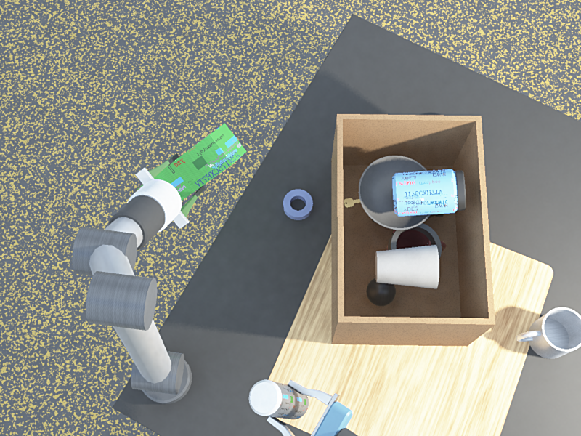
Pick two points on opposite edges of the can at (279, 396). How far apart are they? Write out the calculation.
True span ≈ 5.2 cm
Edge pixels: (276, 417), (281, 383)
Span in pixels = sqrt((281 - 276)^2 + (417 - 383)^2) = 34 px
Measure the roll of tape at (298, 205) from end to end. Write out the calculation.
True span ≈ 6.4 cm
Edge pixels: (298, 189), (298, 219)
Span in pixels = 219 - 189 = 30 px
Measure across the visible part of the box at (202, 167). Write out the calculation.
True span ≈ 6.6 cm
Edge pixels: (188, 149), (211, 179)
Span in pixels = sqrt((211 - 188)^2 + (179 - 149)^2) = 38 px
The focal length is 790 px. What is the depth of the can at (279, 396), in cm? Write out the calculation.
Depth = focal length * true span / span in pixels = 790 * 5.2 / 34 = 120.8 cm
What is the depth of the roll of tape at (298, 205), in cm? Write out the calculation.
Depth = focal length * true span / span in pixels = 790 * 6.4 / 30 = 168.5 cm
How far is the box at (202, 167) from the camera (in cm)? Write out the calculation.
Depth = focal length * true span / span in pixels = 790 * 6.6 / 38 = 137.2 cm
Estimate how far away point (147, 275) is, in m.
2.424
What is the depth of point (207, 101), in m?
2.613
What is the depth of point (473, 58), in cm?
266.2
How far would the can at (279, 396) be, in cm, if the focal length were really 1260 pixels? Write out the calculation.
Depth = focal length * true span / span in pixels = 1260 * 5.2 / 34 = 192.7 cm
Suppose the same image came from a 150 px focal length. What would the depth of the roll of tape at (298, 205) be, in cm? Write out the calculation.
Depth = focal length * true span / span in pixels = 150 * 6.4 / 30 = 32.0 cm
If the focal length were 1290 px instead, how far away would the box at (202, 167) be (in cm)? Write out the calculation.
Depth = focal length * true span / span in pixels = 1290 * 6.6 / 38 = 224.1 cm
